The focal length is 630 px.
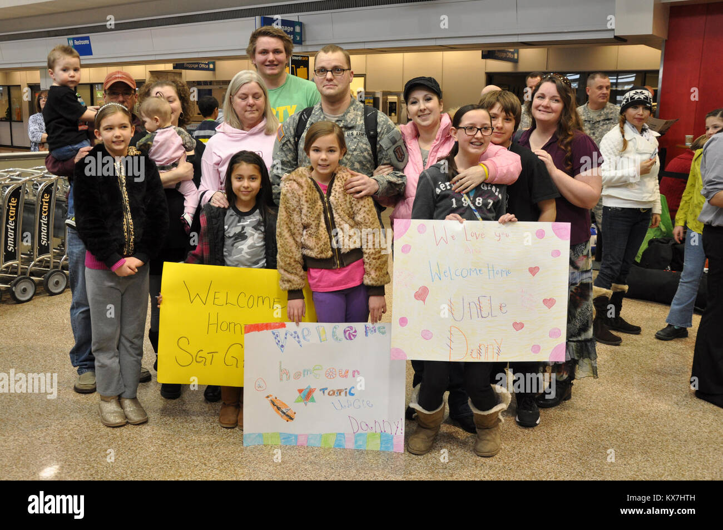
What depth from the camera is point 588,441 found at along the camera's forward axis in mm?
3170

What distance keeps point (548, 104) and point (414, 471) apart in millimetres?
1848

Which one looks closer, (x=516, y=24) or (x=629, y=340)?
(x=629, y=340)

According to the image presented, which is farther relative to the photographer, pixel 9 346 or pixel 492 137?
pixel 9 346

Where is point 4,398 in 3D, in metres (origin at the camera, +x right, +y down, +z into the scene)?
(-2.04, 0.76, 3.58)

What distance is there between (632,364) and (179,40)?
12.4 metres

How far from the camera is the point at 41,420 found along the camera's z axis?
331 centimetres

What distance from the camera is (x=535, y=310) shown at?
277cm

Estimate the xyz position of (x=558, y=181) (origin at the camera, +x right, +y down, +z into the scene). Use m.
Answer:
(0.93, -0.40, 2.98)

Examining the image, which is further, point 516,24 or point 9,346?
point 516,24

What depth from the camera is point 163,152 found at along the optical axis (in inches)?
133

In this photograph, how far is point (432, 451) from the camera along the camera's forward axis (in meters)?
3.04

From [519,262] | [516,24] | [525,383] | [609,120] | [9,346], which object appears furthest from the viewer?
[516,24]

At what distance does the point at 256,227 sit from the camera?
3.15m

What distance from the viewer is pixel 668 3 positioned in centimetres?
686

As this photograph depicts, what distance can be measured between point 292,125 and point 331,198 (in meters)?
0.46

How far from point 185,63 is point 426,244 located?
14.2 meters

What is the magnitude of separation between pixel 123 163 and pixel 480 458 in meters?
2.24

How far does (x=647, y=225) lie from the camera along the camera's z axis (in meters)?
4.81

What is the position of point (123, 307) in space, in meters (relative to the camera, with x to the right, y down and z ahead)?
(-1.22, 0.22, 3.22)

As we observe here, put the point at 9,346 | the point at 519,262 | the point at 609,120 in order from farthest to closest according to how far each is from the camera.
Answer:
the point at 609,120 → the point at 9,346 → the point at 519,262

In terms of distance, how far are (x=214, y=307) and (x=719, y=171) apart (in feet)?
9.02

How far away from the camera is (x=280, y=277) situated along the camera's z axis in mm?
3031
